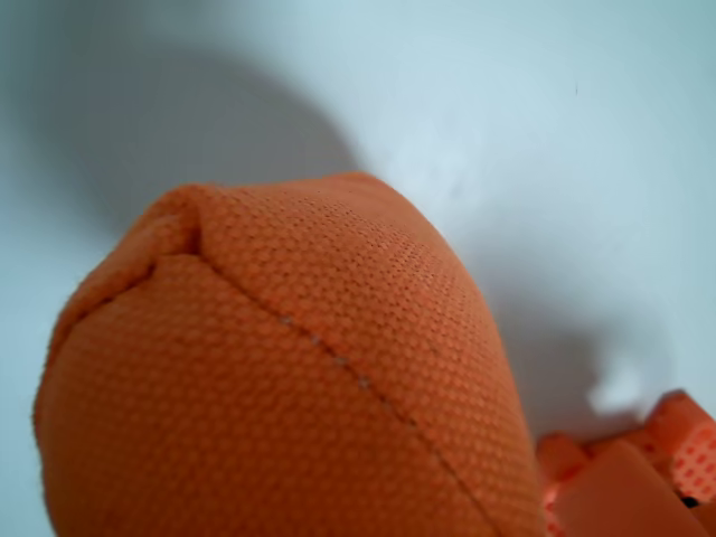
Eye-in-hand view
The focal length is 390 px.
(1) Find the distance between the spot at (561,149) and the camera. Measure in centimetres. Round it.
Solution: 12 centimetres
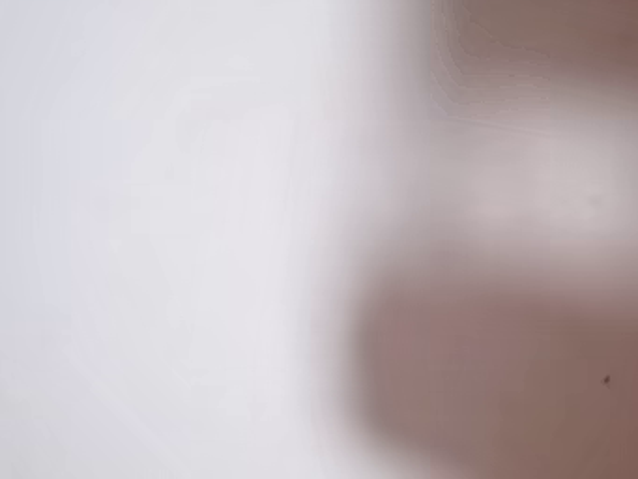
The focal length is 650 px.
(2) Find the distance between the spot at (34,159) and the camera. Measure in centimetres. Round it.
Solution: 17 centimetres
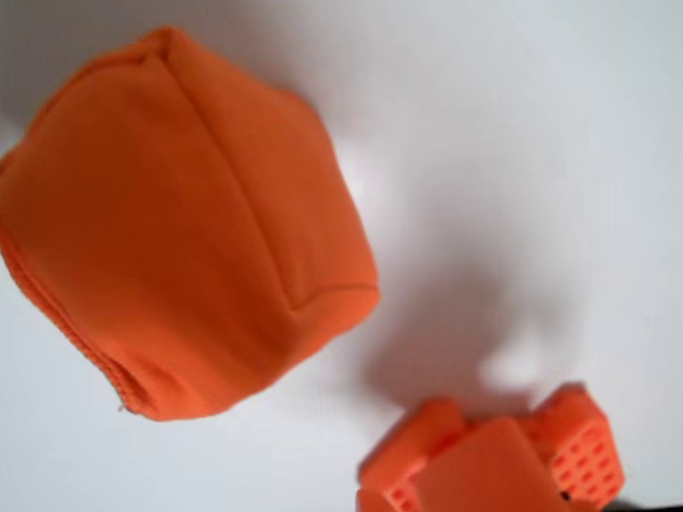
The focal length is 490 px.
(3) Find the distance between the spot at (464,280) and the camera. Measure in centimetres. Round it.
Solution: 16 centimetres
